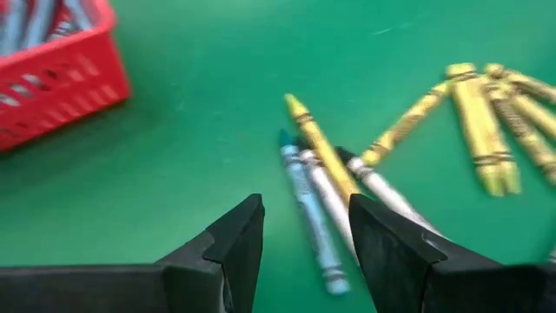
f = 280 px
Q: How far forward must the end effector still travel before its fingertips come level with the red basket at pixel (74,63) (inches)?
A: 1.4
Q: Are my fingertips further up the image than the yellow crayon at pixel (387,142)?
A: nope
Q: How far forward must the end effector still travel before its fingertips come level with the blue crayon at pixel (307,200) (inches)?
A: 1.7
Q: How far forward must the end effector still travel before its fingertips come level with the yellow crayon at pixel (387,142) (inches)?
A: 2.7
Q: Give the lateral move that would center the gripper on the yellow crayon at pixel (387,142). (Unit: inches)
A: right: 2.2
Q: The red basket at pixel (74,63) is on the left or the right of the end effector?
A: left
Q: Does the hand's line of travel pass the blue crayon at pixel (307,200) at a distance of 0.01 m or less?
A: nope
